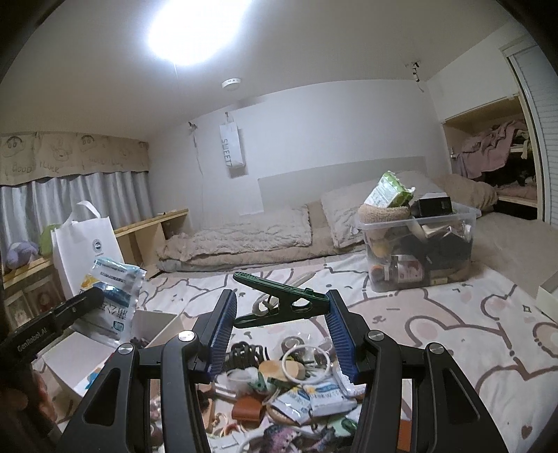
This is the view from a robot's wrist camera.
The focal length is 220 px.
Is the dark green clothes peg seen at (282, 304) less than 30 centimetres out from the lens?
A) Yes
B) No
-> A
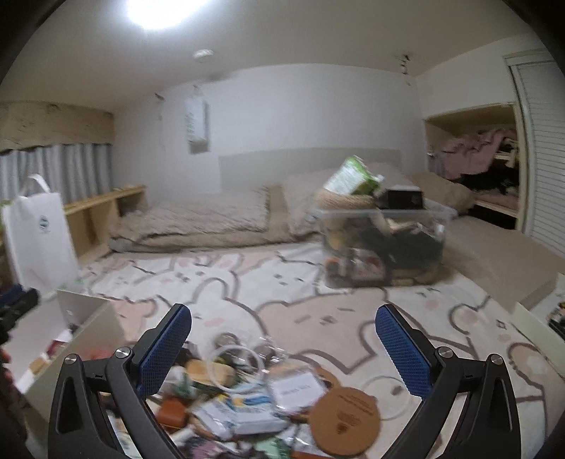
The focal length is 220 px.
Is the surface at (251, 418) less than 34 centimetres out from the lens?
A) Yes
B) No
-> A
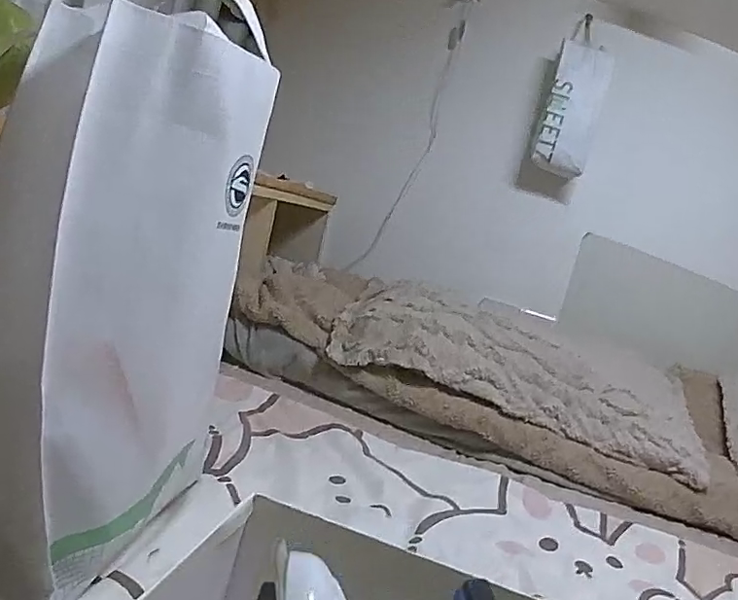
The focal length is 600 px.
Is the surface at (639, 54) less than 70 centimetres out from the lens?
A) Yes
B) No
-> B
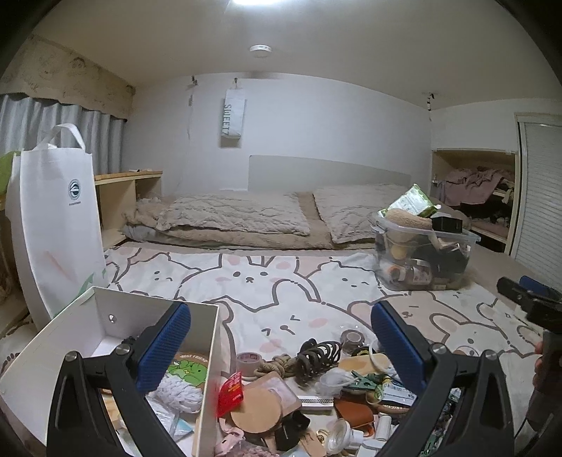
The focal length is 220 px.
Is the white box seen at (105, 313) less than 63 centimetres out from the lens?
A) No
B) Yes
-> B
